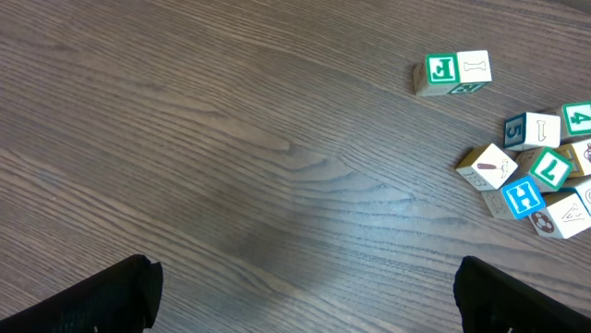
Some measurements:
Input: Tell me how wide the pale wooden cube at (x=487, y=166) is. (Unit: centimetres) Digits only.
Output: 3.9
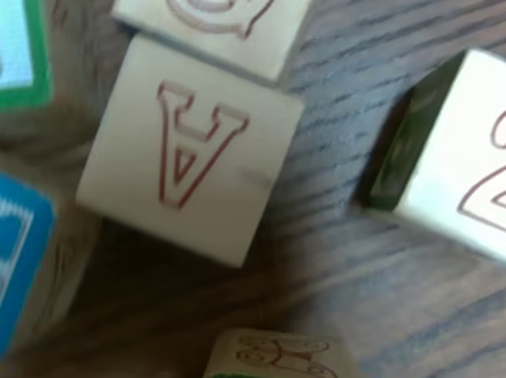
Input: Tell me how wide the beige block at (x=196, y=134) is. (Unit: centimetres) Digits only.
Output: 2.9
